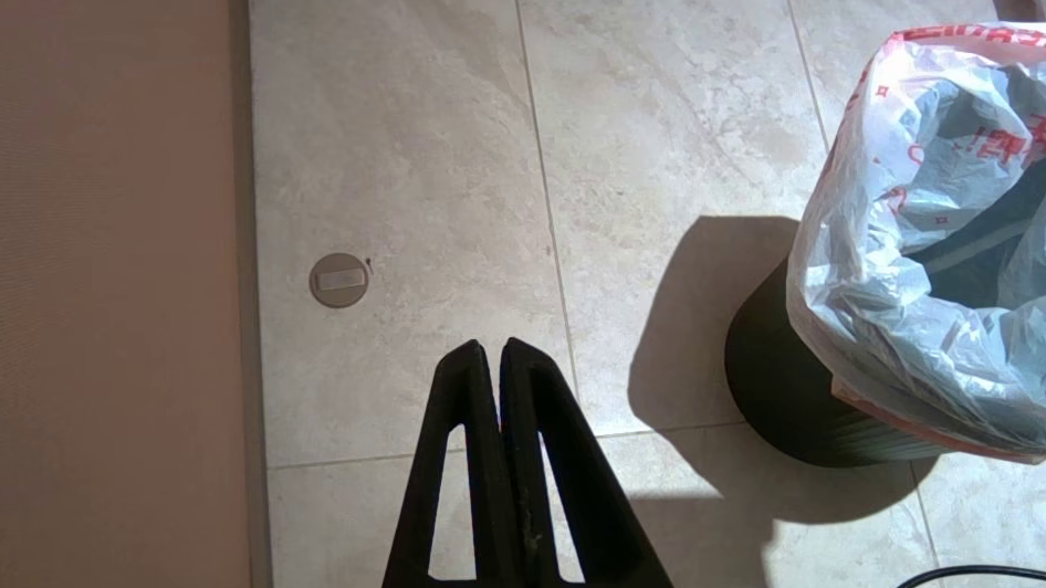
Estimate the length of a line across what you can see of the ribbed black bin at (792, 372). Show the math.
Real span ≈ 17.7 cm
Edge pixels: (740, 310), (870, 463)
Span in pixels = √((870 - 740)² + (463 - 310)²) = 201 px
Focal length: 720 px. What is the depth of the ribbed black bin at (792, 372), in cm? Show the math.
Distance from the camera = focal length × real span / span in pixels = 720 × 17.7 / 201 = 63.4 cm
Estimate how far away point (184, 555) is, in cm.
47.2
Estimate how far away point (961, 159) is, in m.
0.483
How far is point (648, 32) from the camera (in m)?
0.812
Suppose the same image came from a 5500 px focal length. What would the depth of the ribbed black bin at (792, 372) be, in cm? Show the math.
Distance from the camera = focal length × real span / span in pixels = 5500 × 17.7 / 201 = 484.3 cm
